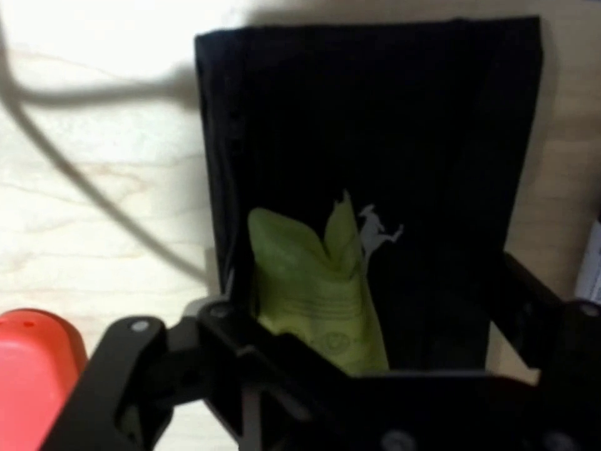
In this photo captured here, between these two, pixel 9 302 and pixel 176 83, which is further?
pixel 9 302

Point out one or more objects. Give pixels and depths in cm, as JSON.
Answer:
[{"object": "desk shelf", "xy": [54, 270], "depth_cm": 17.0}, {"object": "yellow paper", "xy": [316, 276], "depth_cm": 13.8}]

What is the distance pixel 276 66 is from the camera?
137 mm

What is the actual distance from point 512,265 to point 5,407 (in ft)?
0.633

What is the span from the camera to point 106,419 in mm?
80

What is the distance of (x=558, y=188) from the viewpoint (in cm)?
16.8

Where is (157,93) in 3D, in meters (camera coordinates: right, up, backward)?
(-0.046, 0.043, -0.147)

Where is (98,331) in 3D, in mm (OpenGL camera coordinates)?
(-82, -43, -183)

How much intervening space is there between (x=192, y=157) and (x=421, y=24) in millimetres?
85

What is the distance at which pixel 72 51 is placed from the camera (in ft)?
0.462

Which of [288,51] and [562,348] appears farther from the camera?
[288,51]

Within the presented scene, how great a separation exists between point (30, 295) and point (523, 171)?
189mm

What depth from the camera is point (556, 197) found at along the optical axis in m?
0.170

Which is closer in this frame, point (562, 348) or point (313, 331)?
point (562, 348)

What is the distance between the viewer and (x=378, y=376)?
0.096m

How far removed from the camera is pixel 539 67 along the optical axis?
148 millimetres

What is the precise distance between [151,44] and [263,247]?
0.072 metres

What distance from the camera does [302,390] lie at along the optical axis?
3.26 inches
